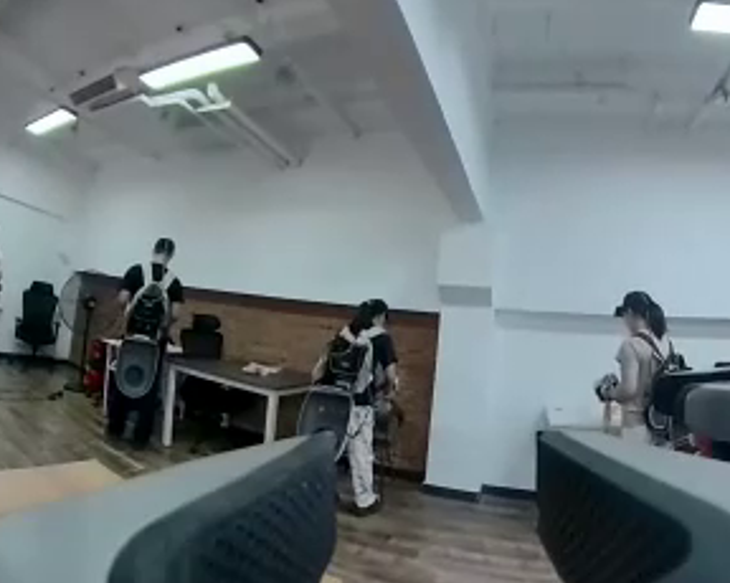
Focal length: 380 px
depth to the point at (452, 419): 2.82 m.
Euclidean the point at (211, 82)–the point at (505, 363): 3.30 m.
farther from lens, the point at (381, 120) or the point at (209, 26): The point at (381, 120).
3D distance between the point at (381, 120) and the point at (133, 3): 2.39 m.
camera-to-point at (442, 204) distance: 3.18 m.
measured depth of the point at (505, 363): 2.83 m.
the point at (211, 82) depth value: 2.88 m.
